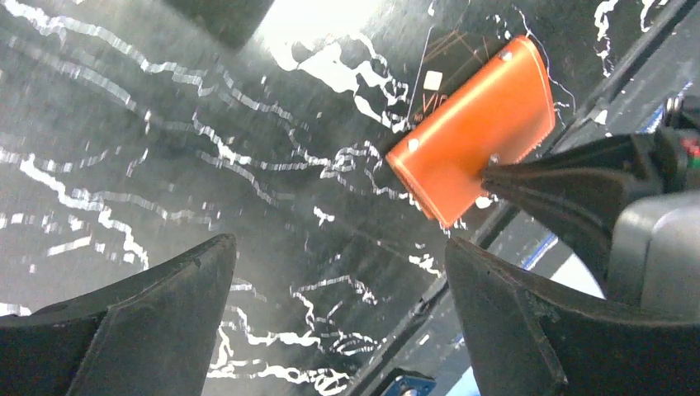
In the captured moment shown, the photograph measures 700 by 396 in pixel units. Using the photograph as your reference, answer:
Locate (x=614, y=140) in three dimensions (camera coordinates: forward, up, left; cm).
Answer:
(18.6, 3.2, -14.3)

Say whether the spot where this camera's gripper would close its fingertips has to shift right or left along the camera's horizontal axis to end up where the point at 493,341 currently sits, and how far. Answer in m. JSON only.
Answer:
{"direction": "right", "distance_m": 0.046}

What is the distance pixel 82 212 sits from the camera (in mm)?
161

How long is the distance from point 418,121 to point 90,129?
166mm

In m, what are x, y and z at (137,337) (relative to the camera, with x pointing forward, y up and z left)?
(0.080, -0.031, 0.047)

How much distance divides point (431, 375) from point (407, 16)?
0.344 m

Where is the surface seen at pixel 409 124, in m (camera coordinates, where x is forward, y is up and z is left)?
(0.211, 0.046, -0.039)

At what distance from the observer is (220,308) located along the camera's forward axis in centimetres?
13.4

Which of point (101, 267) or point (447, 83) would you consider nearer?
point (101, 267)

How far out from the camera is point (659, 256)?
0.357 ft

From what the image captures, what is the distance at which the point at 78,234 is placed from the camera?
0.165 meters

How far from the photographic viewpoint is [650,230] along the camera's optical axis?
112 millimetres

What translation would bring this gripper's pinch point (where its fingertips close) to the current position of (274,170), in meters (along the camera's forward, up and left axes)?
(0.041, 0.034, 0.034)

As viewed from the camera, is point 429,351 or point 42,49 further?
point 429,351

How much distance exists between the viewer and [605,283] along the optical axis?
5.43 inches

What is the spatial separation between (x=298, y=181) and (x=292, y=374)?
6.60 inches

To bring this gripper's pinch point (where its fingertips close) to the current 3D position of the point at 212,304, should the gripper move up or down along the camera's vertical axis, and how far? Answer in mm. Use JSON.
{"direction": "down", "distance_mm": 18}

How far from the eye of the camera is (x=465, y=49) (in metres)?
0.202

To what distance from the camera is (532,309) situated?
0.266 ft

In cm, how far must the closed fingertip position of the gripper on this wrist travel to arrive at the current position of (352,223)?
8.1

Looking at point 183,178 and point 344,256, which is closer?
point 183,178

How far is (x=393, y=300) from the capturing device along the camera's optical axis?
0.938 ft

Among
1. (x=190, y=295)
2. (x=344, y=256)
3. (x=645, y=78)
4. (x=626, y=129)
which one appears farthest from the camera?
(x=626, y=129)

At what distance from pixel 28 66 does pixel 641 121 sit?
0.422 meters

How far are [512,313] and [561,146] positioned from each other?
0.244m

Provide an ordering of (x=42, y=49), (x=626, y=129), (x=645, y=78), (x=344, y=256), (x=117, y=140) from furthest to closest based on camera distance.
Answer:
(x=626, y=129) > (x=645, y=78) > (x=344, y=256) > (x=117, y=140) > (x=42, y=49)

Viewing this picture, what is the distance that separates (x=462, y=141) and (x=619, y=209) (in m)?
0.100
